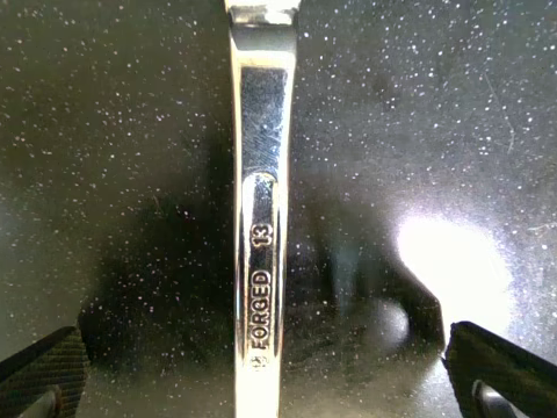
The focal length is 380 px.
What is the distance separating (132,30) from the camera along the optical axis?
0.284 feet

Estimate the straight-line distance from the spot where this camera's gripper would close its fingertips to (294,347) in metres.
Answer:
0.009

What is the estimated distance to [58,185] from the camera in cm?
9.0

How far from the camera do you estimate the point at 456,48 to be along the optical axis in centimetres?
9.3

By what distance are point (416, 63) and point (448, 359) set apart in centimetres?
7.4

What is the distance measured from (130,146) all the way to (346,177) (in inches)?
2.11

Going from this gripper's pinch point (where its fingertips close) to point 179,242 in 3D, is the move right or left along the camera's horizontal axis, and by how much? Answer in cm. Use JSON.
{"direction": "left", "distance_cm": 2.0}

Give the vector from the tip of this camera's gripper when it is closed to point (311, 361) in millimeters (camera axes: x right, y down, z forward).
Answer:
(14, 4, 3)

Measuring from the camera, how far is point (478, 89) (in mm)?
94

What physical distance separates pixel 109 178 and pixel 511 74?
10.1 centimetres

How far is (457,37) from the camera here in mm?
92

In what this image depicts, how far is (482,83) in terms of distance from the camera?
0.308 feet

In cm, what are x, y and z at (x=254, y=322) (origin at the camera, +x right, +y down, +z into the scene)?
(-0.6, 2.8, 9.4)

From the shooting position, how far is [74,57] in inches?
3.40

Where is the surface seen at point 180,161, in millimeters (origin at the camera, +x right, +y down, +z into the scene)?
(-24, -11, 91)

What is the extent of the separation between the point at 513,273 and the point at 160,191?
0.092 meters

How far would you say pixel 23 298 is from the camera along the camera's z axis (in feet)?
0.303

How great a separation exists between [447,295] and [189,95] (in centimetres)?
8.2

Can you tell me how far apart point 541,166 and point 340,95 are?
0.054 meters

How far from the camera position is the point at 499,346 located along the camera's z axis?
0.082m

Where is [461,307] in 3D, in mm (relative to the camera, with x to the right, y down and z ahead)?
(47, 26, 100)
